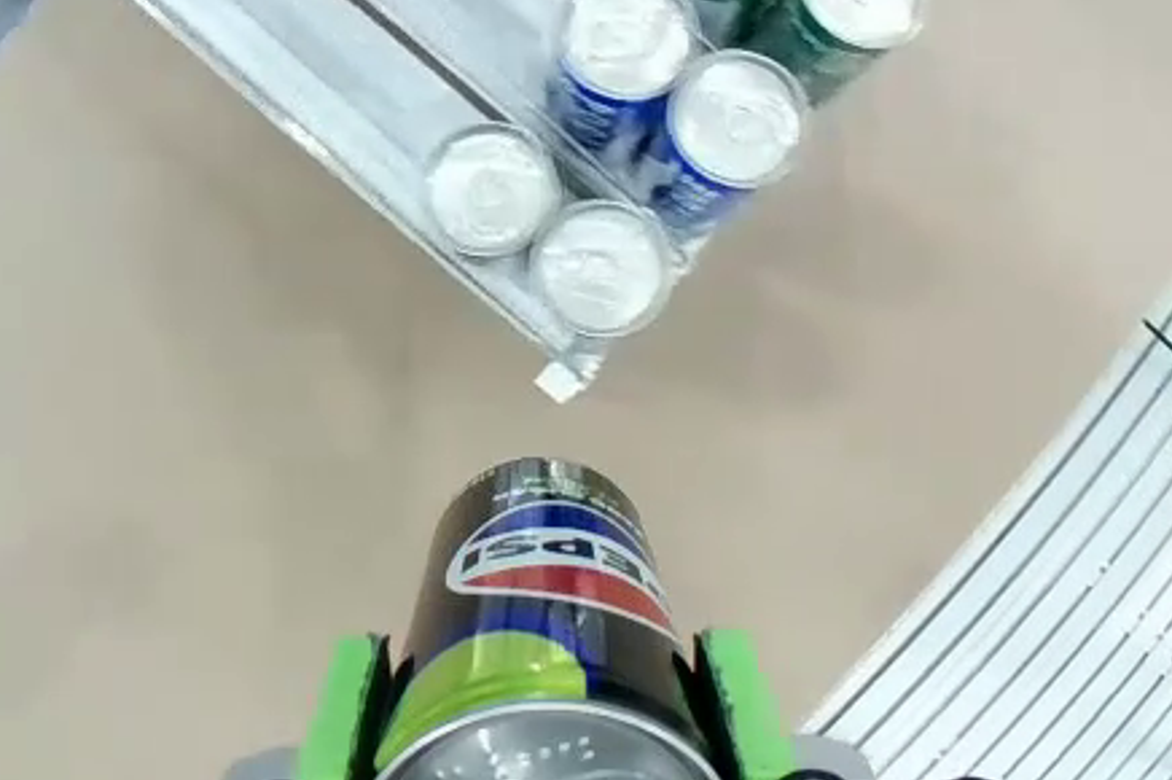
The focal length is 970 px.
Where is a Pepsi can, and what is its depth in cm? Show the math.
Position in the image: (630, 28)
Opposite edges: (559, 36), (668, 90)
Apparent span = sqrt((668 - 559)**2 + (90 - 36)**2) = 122 px
Physical span ~ 4.5 cm
Depth = focal length * physical span / apparent span = 970 * 4.5 / 122 = 35.8 cm
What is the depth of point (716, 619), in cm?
49.3
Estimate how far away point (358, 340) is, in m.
0.486
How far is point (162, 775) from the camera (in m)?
0.493
